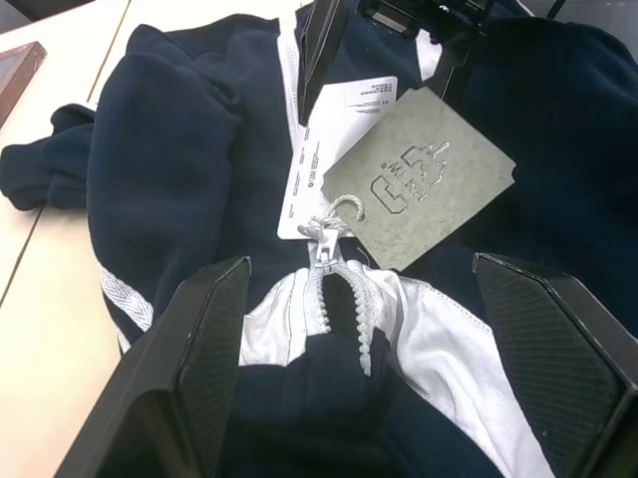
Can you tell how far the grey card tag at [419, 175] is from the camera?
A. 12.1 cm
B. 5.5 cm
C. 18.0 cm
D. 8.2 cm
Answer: C
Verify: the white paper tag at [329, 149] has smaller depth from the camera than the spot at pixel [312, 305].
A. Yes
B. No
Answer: B
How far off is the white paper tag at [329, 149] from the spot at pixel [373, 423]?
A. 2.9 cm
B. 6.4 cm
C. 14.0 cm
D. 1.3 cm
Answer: C
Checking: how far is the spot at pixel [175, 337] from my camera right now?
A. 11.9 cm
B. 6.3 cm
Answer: B
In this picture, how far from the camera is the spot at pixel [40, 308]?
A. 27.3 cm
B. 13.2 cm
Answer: A
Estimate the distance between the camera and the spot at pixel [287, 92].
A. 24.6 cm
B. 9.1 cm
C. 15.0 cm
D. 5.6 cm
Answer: A
